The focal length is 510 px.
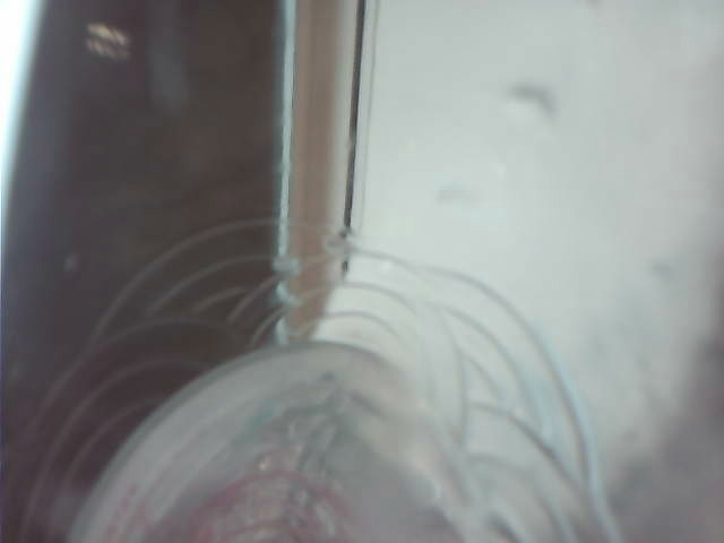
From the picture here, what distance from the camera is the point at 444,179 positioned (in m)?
0.262

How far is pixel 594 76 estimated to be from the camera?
17.9cm

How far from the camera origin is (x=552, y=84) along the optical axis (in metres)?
0.195

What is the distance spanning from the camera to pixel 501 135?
0.728ft

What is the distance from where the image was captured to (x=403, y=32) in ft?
0.961

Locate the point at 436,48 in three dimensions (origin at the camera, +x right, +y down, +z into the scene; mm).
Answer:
(33, -115, 264)

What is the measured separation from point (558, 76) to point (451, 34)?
0.079 m

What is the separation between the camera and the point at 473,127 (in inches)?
9.43

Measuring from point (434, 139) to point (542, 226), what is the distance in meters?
0.090

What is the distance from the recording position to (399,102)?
0.299 metres

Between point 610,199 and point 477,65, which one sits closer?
point 610,199

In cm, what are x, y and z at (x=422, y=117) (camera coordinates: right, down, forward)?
(2.8, -8.4, 27.8)

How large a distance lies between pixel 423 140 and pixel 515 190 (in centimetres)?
7.9

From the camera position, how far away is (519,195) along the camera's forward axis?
213mm

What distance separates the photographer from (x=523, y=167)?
0.211 meters

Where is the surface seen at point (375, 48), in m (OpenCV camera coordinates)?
(0.002, -0.141, 0.324)

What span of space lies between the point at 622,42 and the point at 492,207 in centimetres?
8.1

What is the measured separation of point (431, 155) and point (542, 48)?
0.083 metres

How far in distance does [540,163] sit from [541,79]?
0.032 meters
